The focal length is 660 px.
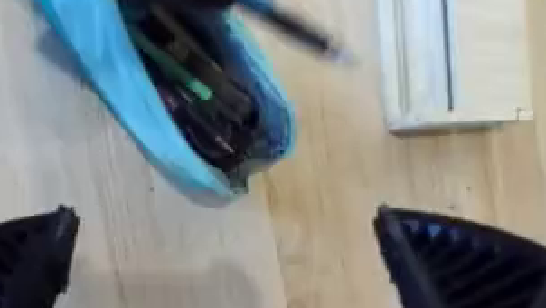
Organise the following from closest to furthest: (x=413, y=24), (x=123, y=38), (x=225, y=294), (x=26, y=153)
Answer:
(x=123, y=38) < (x=26, y=153) < (x=225, y=294) < (x=413, y=24)

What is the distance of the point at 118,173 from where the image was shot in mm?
519

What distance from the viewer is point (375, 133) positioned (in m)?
0.595

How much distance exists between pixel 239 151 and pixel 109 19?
13.8cm

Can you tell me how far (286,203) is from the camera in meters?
0.563

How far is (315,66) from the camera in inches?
22.88

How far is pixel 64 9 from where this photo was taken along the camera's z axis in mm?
474

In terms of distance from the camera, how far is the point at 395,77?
0.593 metres

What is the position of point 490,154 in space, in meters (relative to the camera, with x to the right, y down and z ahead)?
(0.201, 0.002, 0.633)

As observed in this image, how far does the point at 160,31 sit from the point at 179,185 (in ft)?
0.403

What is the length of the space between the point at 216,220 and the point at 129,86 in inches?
5.35

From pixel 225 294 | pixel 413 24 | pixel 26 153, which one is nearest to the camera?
pixel 26 153

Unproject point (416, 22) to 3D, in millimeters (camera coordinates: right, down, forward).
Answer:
(121, -110, 579)

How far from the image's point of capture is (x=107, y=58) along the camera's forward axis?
0.472 metres

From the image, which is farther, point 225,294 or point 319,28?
point 319,28

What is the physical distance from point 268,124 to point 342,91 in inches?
4.31

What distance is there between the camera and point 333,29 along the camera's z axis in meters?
0.589

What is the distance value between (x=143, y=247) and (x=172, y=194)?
0.048 meters

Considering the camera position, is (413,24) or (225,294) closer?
(225,294)

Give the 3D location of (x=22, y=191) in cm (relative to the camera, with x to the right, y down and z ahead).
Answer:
(-19.2, 2.8, 49.4)

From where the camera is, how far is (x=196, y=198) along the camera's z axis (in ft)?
1.764

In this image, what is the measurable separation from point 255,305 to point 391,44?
255 mm

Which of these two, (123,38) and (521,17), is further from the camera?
(521,17)
